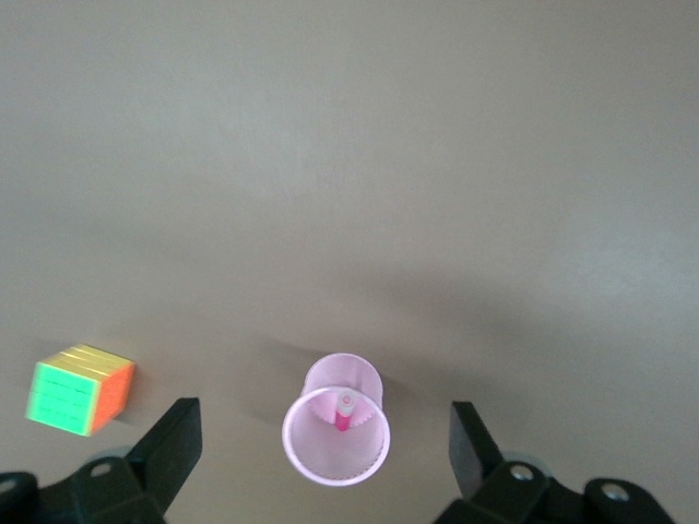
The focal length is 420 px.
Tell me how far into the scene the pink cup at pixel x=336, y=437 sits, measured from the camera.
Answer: 43.4 cm
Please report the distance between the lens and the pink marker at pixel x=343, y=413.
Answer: 43.6 cm
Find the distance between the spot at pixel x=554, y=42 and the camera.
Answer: 40.2 cm
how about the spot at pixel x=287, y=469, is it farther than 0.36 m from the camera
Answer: yes
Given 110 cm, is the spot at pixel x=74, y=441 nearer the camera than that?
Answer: yes
